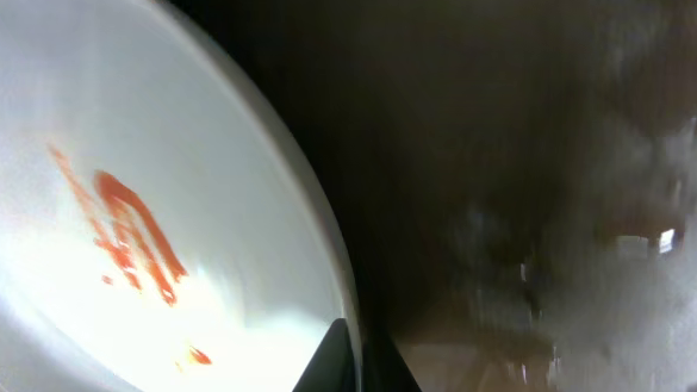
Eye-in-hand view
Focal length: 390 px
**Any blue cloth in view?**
no

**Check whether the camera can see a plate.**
yes

